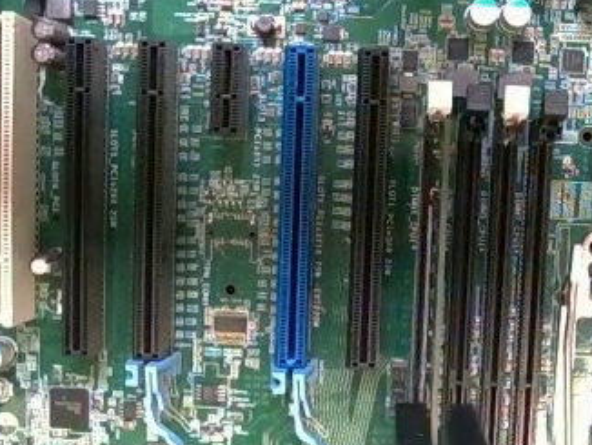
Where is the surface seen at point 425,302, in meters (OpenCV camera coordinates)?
(0.038, 0.023, 0.206)

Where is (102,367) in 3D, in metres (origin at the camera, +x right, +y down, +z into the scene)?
(-0.057, 0.044, 0.219)

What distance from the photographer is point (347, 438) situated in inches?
8.33

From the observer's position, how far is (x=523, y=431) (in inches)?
8.01

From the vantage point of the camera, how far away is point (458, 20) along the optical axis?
0.672 ft

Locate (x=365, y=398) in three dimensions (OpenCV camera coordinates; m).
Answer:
(0.021, 0.053, 0.211)

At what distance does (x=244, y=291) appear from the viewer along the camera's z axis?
0.702 ft

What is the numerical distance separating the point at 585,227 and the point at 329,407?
3.65 inches

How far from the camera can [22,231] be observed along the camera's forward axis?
0.21 m

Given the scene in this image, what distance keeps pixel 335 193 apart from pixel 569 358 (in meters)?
0.08

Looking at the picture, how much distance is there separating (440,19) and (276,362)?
0.11 meters

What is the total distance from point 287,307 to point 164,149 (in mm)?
58

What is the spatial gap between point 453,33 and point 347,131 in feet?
0.14

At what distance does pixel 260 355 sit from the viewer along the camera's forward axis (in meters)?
0.21

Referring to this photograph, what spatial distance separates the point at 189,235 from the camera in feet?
0.71

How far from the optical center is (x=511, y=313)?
0.665 feet

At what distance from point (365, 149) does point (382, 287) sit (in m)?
0.04

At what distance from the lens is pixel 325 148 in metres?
0.21
